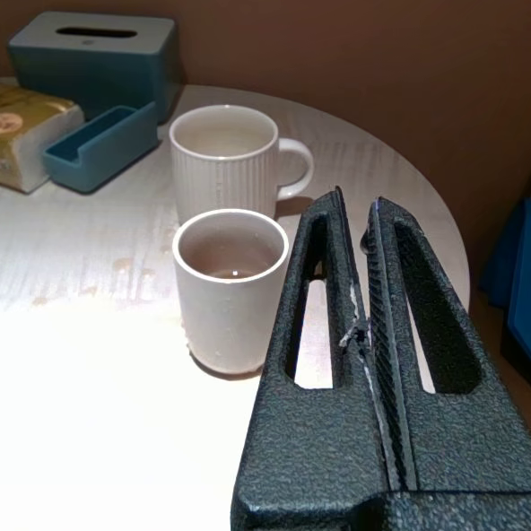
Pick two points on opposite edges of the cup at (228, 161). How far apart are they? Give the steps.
Actual size ~ 12.3 cm
Opposite edges: (173, 165), (311, 156)
Size in pixels = sqrt((311 - 173)**2 + (165 - 156)**2) = 138 px
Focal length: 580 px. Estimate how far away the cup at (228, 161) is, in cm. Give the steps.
Depth = focal length * actual size / size in pixels = 580 * 12.3 / 138 = 51.7 cm
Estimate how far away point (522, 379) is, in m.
0.81
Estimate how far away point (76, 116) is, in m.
0.60
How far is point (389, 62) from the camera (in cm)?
78.0
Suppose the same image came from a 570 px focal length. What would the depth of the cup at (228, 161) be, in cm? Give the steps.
Depth = focal length * actual size / size in pixels = 570 * 12.3 / 138 = 50.8 cm
